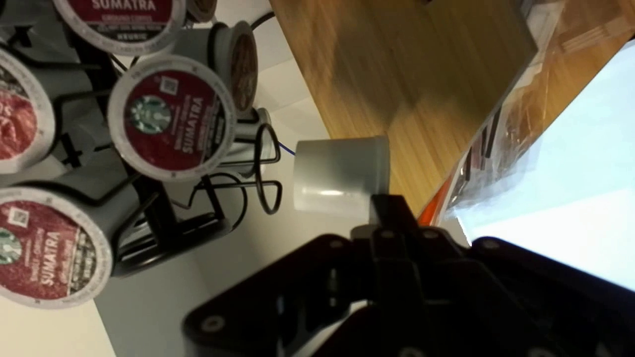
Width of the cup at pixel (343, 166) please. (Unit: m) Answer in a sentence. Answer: The true width of the cup at pixel (343, 166) is 0.047 m.
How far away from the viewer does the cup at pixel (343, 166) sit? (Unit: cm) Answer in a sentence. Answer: The camera is separated from the cup at pixel (343, 166) by 17.7 cm.
